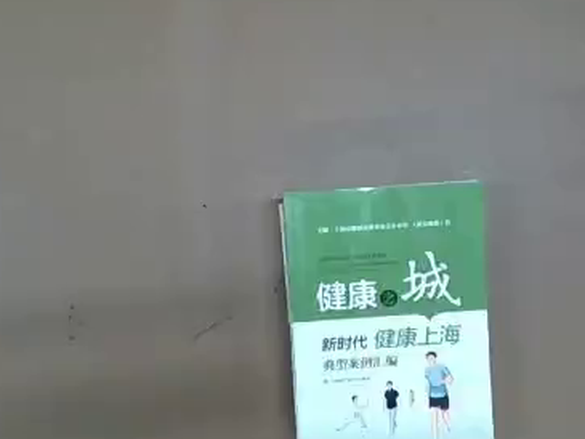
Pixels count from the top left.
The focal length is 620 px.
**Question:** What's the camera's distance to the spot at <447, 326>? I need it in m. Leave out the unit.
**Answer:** 0.536

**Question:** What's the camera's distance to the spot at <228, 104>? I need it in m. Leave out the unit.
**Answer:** 0.582

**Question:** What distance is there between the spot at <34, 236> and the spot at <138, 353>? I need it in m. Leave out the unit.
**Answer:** 0.145

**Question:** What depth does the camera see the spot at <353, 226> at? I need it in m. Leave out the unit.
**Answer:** 0.538

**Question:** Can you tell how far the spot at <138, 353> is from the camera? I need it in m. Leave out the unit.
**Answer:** 0.579

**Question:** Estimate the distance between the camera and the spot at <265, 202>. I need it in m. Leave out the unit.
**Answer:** 0.580

